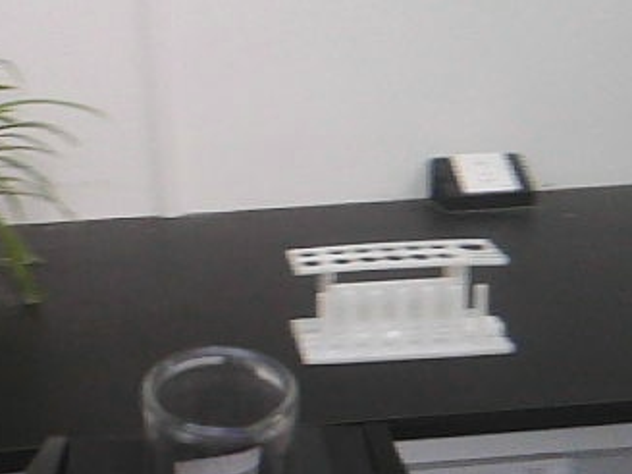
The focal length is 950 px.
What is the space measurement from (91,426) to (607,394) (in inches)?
18.82

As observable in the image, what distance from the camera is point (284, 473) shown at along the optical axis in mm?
100

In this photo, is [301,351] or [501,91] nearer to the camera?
[301,351]

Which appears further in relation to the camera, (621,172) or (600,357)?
(621,172)

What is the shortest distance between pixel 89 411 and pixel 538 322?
505mm

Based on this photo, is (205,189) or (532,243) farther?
(205,189)

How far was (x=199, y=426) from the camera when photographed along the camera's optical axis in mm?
105

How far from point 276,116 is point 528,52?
41.1 cm

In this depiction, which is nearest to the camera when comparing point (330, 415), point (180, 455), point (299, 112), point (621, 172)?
point (180, 455)

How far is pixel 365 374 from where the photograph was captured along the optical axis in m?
0.95

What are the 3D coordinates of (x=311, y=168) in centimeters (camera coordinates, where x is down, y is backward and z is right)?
(-11.1, -154.7, -0.8)

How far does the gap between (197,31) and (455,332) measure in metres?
0.67

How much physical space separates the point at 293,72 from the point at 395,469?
4.658ft

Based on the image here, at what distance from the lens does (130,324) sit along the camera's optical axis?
3.520 feet

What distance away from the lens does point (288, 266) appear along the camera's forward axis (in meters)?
1.27

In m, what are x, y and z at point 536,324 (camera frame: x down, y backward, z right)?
(0.097, -1.077, 0.239)

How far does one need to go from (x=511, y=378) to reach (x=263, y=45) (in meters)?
0.73

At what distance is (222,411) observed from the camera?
10.7 cm

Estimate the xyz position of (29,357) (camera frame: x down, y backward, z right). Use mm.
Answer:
(129, -989, -305)

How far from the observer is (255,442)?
10.5 centimetres

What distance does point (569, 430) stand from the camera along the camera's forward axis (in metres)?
0.91

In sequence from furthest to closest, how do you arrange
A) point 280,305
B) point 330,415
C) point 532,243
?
point 532,243, point 280,305, point 330,415

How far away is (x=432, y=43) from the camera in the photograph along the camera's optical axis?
60.15 inches
